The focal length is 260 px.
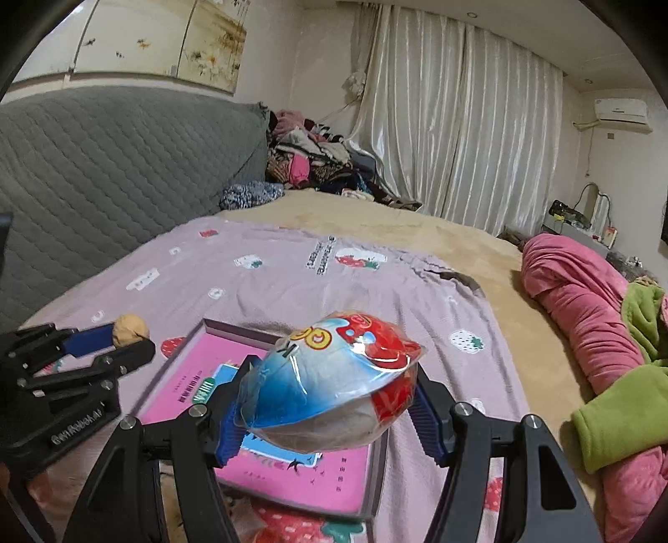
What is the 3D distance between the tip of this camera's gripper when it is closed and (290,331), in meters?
0.29

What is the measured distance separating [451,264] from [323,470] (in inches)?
29.57

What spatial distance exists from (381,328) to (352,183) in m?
1.84

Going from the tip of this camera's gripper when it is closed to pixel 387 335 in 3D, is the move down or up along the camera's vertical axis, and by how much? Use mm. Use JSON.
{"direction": "up", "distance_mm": 22}

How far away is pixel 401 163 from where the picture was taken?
214.1 centimetres

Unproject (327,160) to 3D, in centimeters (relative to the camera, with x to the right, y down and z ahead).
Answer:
(-2.8, -94.2, 167.2)

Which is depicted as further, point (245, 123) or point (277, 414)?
point (245, 123)

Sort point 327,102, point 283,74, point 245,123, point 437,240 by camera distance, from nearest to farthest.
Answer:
1. point 437,240
2. point 245,123
3. point 283,74
4. point 327,102

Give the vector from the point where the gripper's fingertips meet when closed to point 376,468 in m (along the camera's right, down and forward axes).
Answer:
(0.049, 0.159, 0.103)

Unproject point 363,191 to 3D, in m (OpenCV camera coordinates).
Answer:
(0.243, -0.774, 1.863)

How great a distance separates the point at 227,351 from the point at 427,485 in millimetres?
337

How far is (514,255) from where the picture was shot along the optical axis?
102.4 centimetres

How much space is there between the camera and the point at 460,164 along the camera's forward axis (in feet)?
6.66

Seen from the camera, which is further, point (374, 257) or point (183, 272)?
point (374, 257)

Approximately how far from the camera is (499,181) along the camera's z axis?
6.634 ft

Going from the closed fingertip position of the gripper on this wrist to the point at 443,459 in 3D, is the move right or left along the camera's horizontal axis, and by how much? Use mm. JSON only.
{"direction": "right", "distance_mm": 31}

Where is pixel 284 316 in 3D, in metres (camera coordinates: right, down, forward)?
(-0.083, 0.044, 0.446)

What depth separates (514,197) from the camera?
2065 millimetres

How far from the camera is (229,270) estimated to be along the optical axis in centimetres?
55.4

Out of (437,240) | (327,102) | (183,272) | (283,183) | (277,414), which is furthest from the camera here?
(327,102)

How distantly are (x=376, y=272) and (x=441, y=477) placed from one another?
19.06 inches

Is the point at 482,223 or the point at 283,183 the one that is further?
the point at 482,223

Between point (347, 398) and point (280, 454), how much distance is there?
9.70 inches

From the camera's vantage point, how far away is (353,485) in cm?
22.0

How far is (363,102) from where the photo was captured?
6.294 ft

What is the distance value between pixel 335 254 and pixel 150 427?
663mm

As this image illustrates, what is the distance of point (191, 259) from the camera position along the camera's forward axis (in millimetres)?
577
